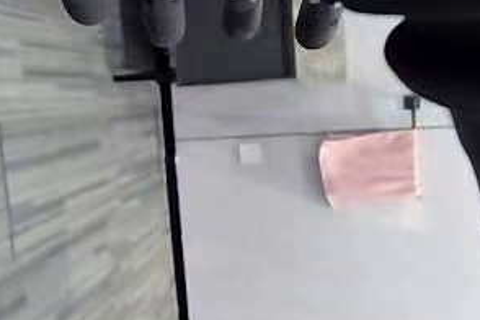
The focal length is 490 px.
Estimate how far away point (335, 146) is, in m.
1.834
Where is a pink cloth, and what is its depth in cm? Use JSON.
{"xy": [374, 165], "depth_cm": 177.2}
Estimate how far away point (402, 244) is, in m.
1.819
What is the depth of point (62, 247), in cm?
117.3
